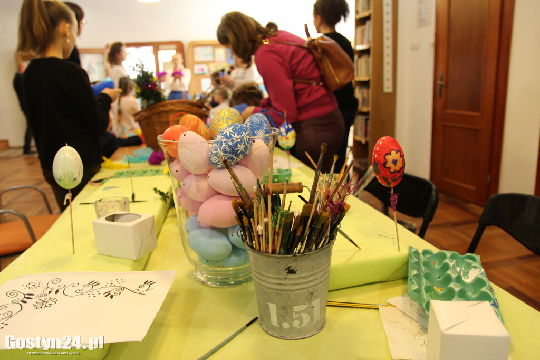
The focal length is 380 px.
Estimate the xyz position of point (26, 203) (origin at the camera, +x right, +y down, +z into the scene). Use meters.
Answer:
(-2.61, 0.25, 4.03)

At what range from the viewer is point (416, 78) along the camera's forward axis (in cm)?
396

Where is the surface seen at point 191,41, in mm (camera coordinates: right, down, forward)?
(-1620, -2845, 7746)

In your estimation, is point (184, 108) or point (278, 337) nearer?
point (278, 337)

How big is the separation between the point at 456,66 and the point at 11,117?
8.15m

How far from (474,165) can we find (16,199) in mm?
4721

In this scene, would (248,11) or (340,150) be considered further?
(248,11)

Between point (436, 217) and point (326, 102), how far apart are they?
168cm

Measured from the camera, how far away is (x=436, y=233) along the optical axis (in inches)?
109

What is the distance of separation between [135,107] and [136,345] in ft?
11.2

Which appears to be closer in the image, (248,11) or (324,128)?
(324,128)

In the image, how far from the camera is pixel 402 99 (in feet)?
13.9

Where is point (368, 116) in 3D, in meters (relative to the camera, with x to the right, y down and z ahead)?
(1.31, -0.84, 5.01)

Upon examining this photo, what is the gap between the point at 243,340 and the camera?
70 cm

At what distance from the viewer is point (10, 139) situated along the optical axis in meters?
7.75

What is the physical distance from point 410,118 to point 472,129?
94cm

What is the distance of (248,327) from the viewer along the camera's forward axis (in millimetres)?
736

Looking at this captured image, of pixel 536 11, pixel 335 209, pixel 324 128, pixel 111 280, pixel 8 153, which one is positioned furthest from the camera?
pixel 8 153

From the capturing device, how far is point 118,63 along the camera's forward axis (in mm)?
3900

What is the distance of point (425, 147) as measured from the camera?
13.0 feet

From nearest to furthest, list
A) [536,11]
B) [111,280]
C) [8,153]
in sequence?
[111,280] → [536,11] → [8,153]

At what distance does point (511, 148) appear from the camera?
116 inches

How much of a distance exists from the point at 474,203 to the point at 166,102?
9.17 ft
